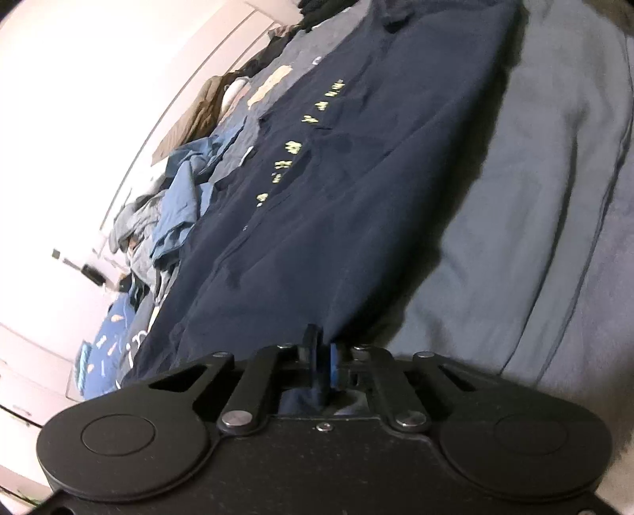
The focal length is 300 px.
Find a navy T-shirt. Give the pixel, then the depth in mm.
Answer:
(356, 166), 227 mm

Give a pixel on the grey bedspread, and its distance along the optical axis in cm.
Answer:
(534, 198), 11.0 cm

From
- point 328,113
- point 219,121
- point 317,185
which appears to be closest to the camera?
point 317,185

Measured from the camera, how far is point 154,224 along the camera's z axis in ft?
2.461

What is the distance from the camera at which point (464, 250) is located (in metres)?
0.130

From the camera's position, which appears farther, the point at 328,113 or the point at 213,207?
the point at 213,207

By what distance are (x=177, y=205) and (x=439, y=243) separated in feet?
1.794

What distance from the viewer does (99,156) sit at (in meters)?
1.292

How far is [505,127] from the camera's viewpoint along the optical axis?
5.29 inches

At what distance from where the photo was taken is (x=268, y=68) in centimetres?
106.4

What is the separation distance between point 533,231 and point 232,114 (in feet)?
3.950

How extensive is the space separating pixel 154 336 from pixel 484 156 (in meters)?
0.423

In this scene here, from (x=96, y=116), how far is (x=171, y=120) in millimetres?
511

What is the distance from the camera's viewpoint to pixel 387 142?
0.213 m

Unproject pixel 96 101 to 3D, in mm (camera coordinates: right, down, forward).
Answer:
(-1358, -952, 1155)

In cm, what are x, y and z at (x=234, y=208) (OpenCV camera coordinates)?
(-11.0, -6.5, 34.5)

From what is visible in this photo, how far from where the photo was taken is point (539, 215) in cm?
10.5

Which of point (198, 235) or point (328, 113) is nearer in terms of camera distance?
point (328, 113)

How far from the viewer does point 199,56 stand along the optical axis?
1.349 m
